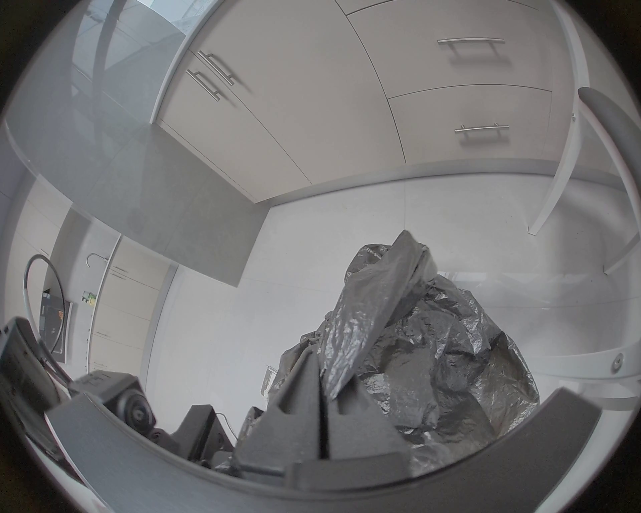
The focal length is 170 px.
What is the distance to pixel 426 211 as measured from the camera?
0.499 metres

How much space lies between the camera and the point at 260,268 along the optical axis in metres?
0.819

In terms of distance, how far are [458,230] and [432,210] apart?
0.108 metres

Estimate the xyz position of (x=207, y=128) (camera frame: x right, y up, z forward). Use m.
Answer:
(-0.423, 0.481, 0.486)

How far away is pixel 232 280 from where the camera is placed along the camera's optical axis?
82.9cm

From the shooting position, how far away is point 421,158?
0.440 metres

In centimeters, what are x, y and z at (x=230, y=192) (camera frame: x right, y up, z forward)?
(-45.9, 32.6, 79.8)

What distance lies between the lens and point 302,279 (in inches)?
25.54

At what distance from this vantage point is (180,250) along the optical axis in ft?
2.021

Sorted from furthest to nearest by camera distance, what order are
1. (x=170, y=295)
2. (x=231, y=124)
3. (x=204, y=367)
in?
(x=170, y=295)
(x=204, y=367)
(x=231, y=124)

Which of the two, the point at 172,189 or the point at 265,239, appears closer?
the point at 172,189

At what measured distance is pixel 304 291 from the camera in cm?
61.9

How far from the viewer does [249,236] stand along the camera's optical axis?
0.908 meters

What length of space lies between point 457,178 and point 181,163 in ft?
3.649

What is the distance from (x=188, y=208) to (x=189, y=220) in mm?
55

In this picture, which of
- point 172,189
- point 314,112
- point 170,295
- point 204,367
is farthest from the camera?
point 170,295

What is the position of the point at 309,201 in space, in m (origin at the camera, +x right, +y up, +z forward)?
(-0.047, 0.274, 0.843)

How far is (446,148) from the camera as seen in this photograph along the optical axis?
375 mm

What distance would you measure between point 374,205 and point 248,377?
839 millimetres

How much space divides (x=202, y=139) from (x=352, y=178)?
64.5cm

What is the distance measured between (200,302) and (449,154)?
1501 millimetres

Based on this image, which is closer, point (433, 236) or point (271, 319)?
point (433, 236)
